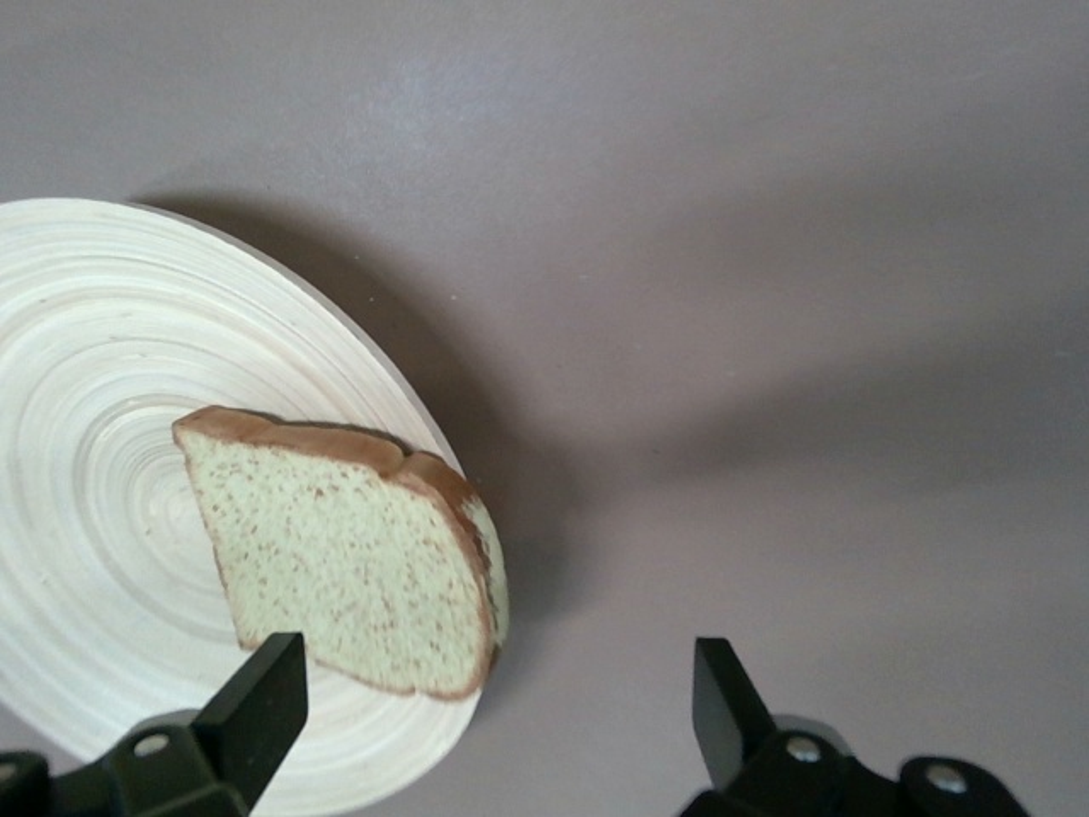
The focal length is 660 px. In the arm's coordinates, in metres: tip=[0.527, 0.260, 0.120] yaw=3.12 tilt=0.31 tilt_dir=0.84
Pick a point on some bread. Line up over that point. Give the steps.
Bread: pixel (349, 547)
Where the gripper would land: (576, 462)
Error right in the image ≈ -0.082 m
Error up in the image ≈ -0.023 m
Image right, in the arm's axes = (cos(yaw), sin(yaw)) = (cos(3.12), sin(3.12)) = (-1.000, 0.022)
Image up, in the arm's axes = (-sin(yaw), cos(yaw)) = (-0.022, -1.000)
Move = error right × image right + error up × image up = -0.082 × (-1.000, 0.022) + (-0.023) × (-0.022, -1.000) = (0.083, 0.021) m
New position = tip + move = (0.527, 0.260) + (0.083, 0.021) = (0.610, 0.281) m
Length of the move = √(0.083² + 0.021²) = 0.086 m
Lined up already (within 0.02 m)? 0.086 ≥ 0.02, so no
